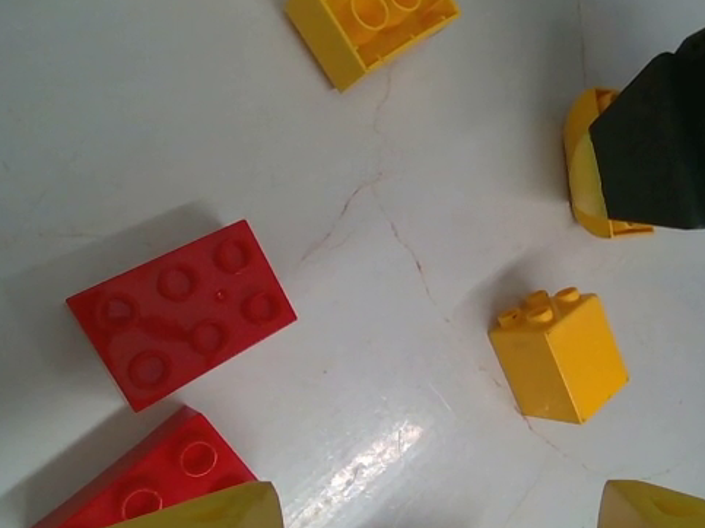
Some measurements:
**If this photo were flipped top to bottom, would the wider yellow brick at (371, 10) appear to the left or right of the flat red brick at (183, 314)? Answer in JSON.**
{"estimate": "right"}

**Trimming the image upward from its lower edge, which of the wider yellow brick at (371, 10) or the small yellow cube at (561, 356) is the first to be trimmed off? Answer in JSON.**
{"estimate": "the small yellow cube"}

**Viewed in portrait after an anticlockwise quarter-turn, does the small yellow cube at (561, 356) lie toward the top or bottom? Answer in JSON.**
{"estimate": "top"}

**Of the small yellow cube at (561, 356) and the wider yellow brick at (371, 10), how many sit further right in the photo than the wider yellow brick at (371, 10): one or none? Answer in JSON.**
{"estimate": "one"}

